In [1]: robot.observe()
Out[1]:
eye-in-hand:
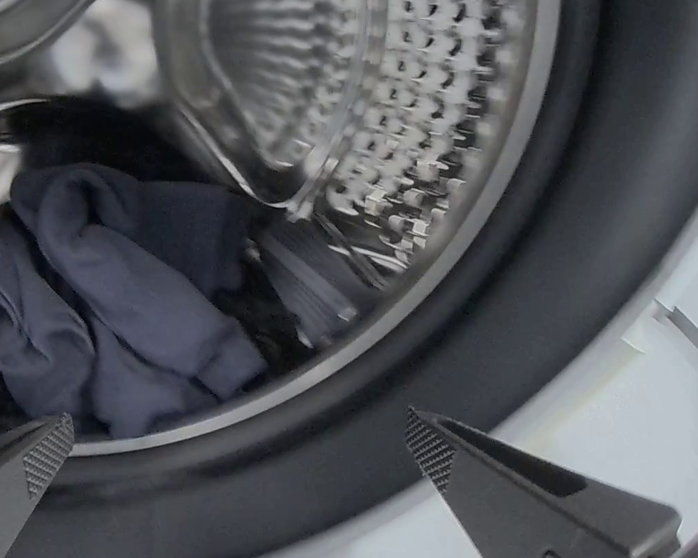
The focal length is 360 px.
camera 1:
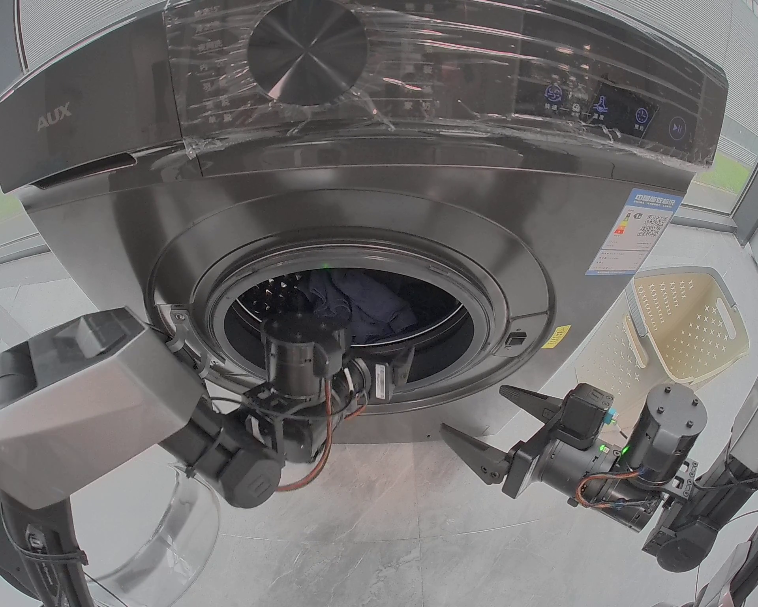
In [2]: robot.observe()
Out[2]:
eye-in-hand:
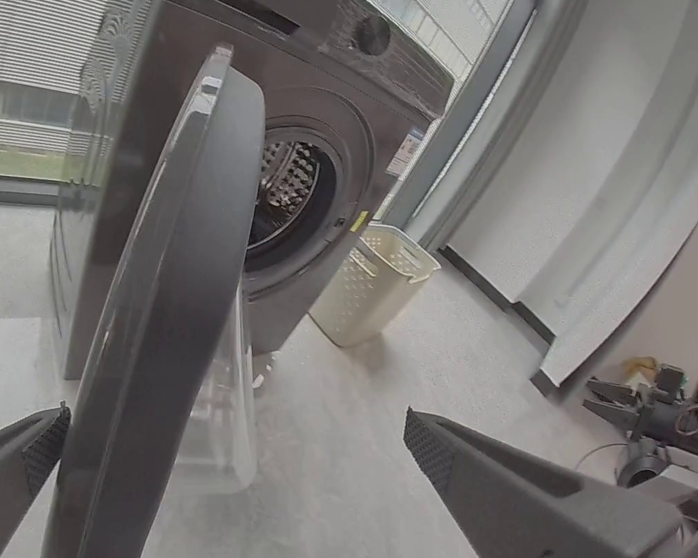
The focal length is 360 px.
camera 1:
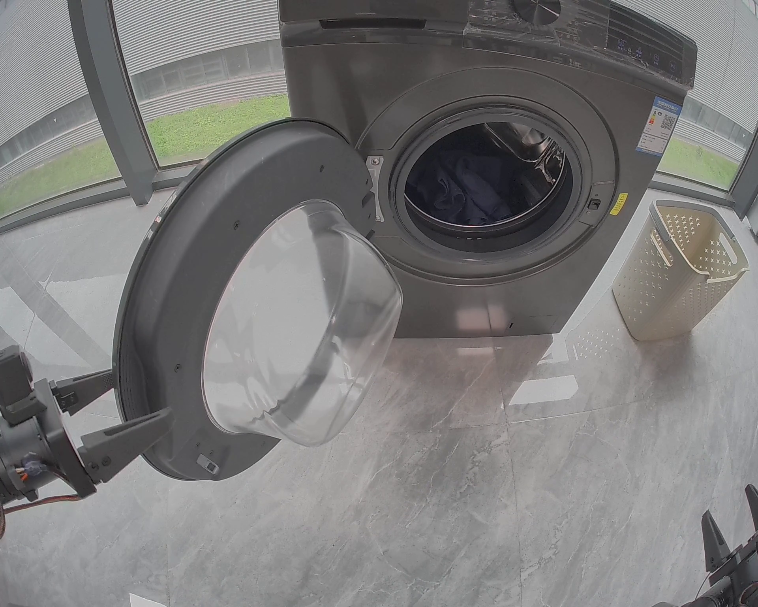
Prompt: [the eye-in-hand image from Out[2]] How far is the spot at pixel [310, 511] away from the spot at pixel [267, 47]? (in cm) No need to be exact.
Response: approximately 86 cm

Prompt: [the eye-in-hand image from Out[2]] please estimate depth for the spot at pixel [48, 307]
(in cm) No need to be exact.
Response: approximately 64 cm

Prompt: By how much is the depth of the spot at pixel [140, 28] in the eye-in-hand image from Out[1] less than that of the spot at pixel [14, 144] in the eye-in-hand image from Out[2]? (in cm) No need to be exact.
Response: 53 cm

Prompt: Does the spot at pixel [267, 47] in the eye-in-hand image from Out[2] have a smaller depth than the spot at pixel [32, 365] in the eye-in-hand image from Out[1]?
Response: nope

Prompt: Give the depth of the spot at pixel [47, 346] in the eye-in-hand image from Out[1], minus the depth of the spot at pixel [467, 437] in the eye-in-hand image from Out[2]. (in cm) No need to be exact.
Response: 4 cm

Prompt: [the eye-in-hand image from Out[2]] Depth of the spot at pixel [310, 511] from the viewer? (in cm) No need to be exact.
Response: approximately 72 cm

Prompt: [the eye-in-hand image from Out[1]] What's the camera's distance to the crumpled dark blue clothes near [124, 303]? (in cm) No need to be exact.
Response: approximately 15 cm

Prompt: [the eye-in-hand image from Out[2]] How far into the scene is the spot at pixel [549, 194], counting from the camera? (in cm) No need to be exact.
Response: approximately 245 cm

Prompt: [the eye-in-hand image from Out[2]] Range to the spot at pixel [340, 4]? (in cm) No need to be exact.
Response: approximately 39 cm

